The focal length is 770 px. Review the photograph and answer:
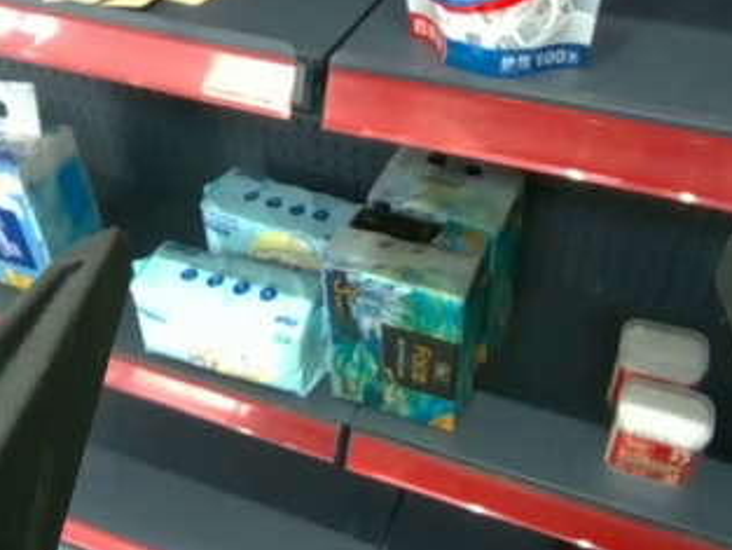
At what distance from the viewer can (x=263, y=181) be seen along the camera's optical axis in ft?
2.76

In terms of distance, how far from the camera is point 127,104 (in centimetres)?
95.5

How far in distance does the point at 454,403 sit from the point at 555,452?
0.370 ft

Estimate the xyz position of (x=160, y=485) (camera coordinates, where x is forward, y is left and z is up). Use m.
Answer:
(1.095, 0.294, -0.300)

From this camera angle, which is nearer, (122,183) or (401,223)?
(401,223)

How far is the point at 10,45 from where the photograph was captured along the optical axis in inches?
23.02

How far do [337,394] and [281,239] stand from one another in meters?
0.17

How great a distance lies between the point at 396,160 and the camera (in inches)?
29.51

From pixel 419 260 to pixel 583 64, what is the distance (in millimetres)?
225

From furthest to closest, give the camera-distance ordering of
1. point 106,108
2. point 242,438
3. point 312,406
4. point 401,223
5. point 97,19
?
point 242,438 → point 106,108 → point 312,406 → point 401,223 → point 97,19

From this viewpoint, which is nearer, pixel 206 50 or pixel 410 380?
pixel 206 50

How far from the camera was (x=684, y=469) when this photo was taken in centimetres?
69.5

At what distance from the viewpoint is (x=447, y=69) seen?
495 millimetres

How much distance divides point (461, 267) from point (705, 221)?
0.909 ft

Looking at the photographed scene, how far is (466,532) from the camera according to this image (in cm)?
105.0

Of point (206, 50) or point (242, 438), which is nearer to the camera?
point (206, 50)

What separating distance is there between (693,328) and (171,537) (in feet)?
2.35

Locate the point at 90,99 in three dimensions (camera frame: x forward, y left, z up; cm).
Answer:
(99.1, 35.4, 22.5)

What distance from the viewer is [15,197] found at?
78.8cm

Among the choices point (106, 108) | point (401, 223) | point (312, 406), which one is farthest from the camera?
point (106, 108)

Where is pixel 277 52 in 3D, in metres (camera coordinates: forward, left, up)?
(0.512, 0.059, 0.147)

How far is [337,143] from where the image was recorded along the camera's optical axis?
89.3 centimetres

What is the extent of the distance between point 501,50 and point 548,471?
0.41 meters
